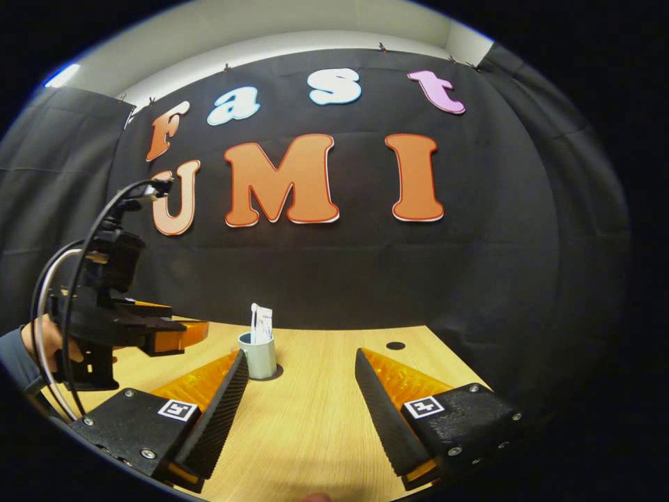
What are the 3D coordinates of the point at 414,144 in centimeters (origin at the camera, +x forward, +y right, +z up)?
(57.1, 25.5, 35.8)

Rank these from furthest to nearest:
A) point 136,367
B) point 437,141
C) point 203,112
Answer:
point 203,112
point 437,141
point 136,367

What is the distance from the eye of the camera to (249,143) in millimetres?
621

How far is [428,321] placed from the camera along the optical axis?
0.648 metres

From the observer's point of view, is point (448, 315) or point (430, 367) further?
point (448, 315)

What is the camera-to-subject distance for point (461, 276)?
608 mm

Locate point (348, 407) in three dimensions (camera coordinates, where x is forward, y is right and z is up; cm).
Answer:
(28.4, 3.8, -29.1)

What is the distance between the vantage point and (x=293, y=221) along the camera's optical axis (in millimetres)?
635

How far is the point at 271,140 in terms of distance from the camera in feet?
2.025

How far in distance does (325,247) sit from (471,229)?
0.453 meters

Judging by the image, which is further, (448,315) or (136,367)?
(448,315)

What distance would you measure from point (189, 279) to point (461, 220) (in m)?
0.950

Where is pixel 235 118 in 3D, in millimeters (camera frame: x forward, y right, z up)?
(625, -338, 566)

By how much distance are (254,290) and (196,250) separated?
0.275 m

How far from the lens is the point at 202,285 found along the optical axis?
691 millimetres

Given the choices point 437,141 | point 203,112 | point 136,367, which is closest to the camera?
point 136,367

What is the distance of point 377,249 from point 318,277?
0.637 ft

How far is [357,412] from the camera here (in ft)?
0.881

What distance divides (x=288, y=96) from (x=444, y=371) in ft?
3.332

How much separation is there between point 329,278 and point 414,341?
32.6 centimetres

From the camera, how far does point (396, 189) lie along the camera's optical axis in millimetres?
594

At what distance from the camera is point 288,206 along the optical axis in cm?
63.1
